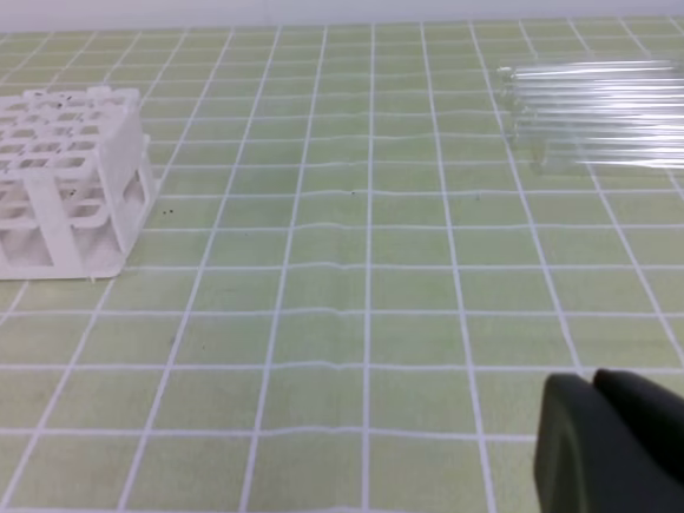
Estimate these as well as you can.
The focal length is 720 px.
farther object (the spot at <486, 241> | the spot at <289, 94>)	spot at <289, 94>
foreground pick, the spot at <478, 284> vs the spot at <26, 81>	spot at <478, 284>
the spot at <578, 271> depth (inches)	15.2
